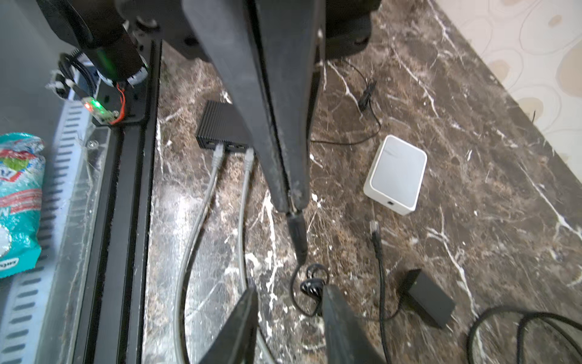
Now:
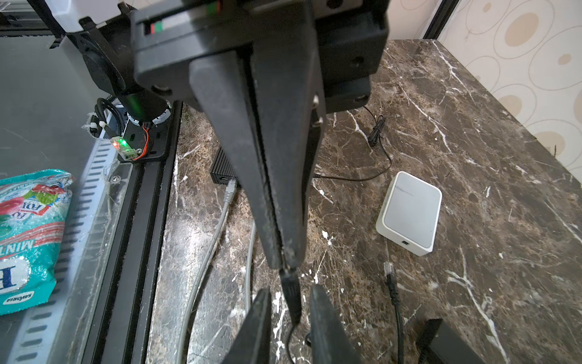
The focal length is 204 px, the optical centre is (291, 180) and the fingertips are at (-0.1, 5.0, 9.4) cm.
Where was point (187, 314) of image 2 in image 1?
[182, 274]
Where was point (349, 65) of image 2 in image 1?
[351, 2]
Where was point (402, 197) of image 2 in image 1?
[389, 160]
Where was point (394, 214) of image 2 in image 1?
[381, 176]
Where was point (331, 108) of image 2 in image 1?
[330, 51]
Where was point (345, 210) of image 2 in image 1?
[334, 174]
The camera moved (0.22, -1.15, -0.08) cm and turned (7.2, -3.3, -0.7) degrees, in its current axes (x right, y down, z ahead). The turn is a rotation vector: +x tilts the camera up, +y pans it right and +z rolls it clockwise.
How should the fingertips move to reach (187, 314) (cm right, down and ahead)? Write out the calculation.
Match in image 1: (182, 274)
Lens distortion: small, but non-square pixels can throw off triangulation
Estimated depth ≈ 22.4 cm
Right of the camera ≈ -11.4 cm
Down from the camera ≈ 13.8 cm
Offset = (right, down, depth) − fingertips = (-11.4, 13.8, 22.4) − (-0.1, 5.0, 9.4) = (-11.3, 8.8, 13.0) cm
Between the fingers? no
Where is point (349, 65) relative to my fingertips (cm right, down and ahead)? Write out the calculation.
Match in image 1: (351, 2)
Lens distortion: small
Corrected for the turn = (351, 2) rotated by (-7.2, 3.3, 0.7) degrees = (360, 41)
Shift in y = 41 − 65 = -24 px
Pixels from centre = 41 − 180 = -139 px
Depth = (focal length × move down − pixels from centre × move ahead) / shift = (204 × (-1.15) − (-139) × (-0.08)) / (-24) = (-234.6 − 11.12) / (-24) = -245.72 / (-24) = 10.2 cm
Right of the camera ≈ 2.9 cm
Down from the camera ≈ -5.4 cm
Offset = (right, down, depth) − fingertips = (2.9, -5.4, 10.2) − (-0.1, 5.0, 9.4) = (3.0, -10.4, 0.8) cm
Between the fingers? no
